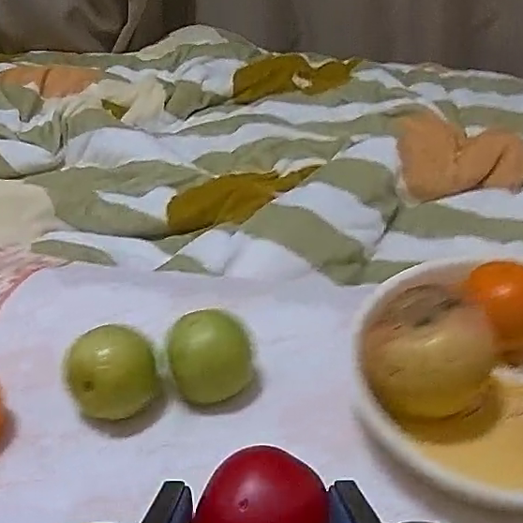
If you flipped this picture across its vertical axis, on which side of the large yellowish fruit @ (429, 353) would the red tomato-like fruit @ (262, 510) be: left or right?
Right

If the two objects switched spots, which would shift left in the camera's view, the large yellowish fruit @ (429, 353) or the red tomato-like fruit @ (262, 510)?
The large yellowish fruit

